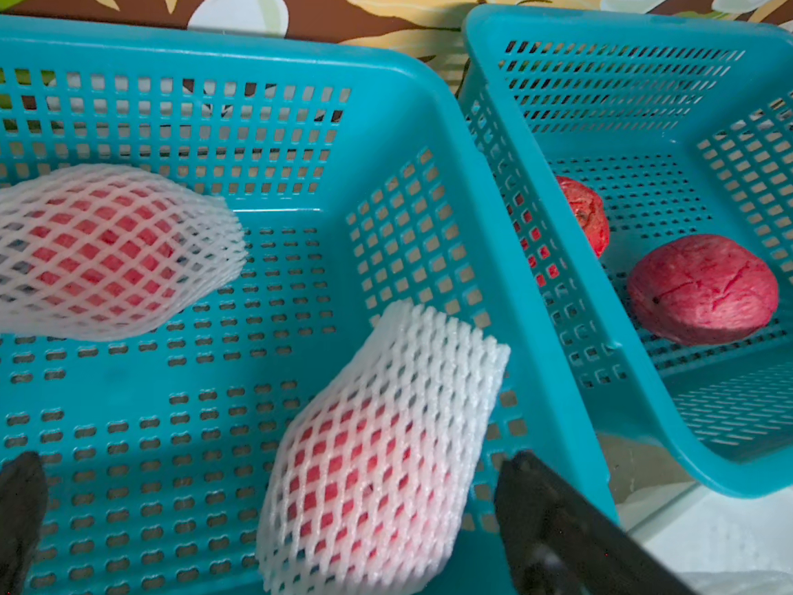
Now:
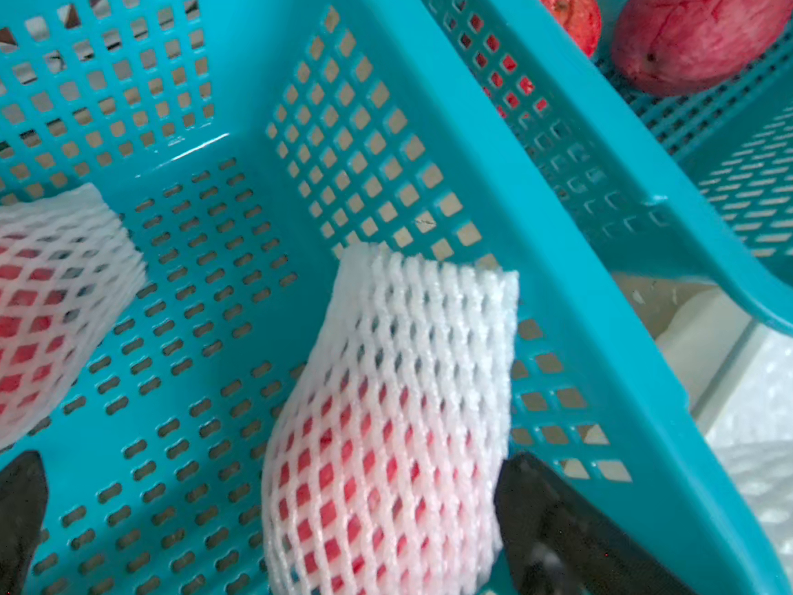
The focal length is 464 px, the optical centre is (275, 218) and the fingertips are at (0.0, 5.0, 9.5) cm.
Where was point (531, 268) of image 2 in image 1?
[520, 351]
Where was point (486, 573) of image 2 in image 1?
[440, 565]
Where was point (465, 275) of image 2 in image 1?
[475, 333]
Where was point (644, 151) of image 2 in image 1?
[618, 318]
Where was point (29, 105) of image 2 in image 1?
[198, 131]
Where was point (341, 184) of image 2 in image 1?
[395, 268]
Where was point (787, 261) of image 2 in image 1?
[710, 443]
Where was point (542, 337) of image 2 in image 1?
[517, 405]
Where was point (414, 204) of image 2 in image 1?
[447, 292]
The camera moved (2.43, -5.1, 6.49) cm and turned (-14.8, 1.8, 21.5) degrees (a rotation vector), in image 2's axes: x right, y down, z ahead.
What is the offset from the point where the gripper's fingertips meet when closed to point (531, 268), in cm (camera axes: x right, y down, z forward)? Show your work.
Match in image 1: (520, 351)
Lens distortion: small
Without the rotation = (520, 351) rotated by (14.8, -1.8, -21.5) degrees = (507, 137)
Disparity in y = 137 - 268 = -131 px
Pixels from centre = 137 - 218 = -81 px
Depth = (focal length · move down - pixels from centre · move ahead) / disparity = (464 · (-5.1) - (-81) · 6.49) / (-131) = (-2366.4 - (-525.69)) / (-131) = -1840.71 / (-131) = 14.1 cm
Right of the camera = (x - centre x) · depth / focal length = (531 - 275) · 14.1 / 464 = 7.8 cm
Down from the camera = (y - centre y) · depth / focal length = (268 - 218) · 14.1 / 464 = 1.5 cm
From the fingertips = (right, down, depth) - fingertips = (7.8, 1.5, 14.1) - (0.0, 5.0, 9.5) = (7.8, -3.5, 4.6) cm
Between the fingers? no
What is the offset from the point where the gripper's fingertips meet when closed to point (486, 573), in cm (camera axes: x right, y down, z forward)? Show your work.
Match in image 1: (440, 565)
Lens distortion: small
Without the rotation = (440, 565) rotated by (14.8, -1.8, -21.5) degrees = (485, 338)
Disparity in y = 338 - 573 = -235 px
Pixels from centre = 338 - 218 = 120 px
Depth = (focal length · move down - pixels from centre · move ahead) / disparity = (464 · (-5.1) - 120 · 6.49) / (-235) = (-2366.4 - 778.8) / (-235) = -3145.2 / (-235) = 13.4 cm
Right of the camera ≈ 6.1 cm
Down from the camera ≈ 9.6 cm
From the fingertips = (right, down, depth) - fingertips = (6.1, 9.6, 13.4) - (0.0, 5.0, 9.5) = (6.1, 4.6, 3.9) cm
Between the fingers? no
